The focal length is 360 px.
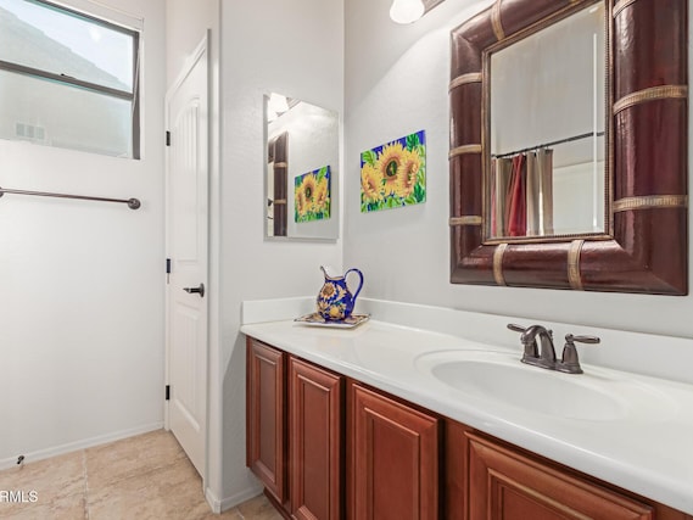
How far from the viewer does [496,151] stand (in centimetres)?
128

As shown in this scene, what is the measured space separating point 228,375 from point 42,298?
49.3 inches

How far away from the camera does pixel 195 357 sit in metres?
1.86

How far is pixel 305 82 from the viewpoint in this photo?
1.83 metres

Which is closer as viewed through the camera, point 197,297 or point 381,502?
point 381,502

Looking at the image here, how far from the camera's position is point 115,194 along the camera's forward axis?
2.16 meters

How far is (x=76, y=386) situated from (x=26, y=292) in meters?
0.60

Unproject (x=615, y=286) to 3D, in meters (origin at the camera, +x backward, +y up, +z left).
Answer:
(-0.99, -0.07, -0.73)

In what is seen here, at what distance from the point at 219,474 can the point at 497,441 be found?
1366mm

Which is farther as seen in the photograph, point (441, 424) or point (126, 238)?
point (126, 238)

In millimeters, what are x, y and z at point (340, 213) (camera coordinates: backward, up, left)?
(-1947, 252, 34)

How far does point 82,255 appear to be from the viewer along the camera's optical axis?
207cm

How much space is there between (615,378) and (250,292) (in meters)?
1.36

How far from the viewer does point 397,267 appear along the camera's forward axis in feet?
5.45

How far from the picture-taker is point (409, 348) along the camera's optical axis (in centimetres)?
121

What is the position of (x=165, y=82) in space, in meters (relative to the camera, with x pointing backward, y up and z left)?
(-2.35, 1.18, 1.20)

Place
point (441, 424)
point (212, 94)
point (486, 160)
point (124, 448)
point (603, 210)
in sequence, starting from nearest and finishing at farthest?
1. point (441, 424)
2. point (603, 210)
3. point (486, 160)
4. point (212, 94)
5. point (124, 448)

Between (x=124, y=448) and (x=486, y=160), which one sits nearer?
(x=486, y=160)

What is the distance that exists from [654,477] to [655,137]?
2.69 ft

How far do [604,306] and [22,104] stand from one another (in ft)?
9.48

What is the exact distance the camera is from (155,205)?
2.30m

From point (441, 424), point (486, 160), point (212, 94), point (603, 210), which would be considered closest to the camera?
point (441, 424)

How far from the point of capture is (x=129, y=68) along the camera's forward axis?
7.58ft
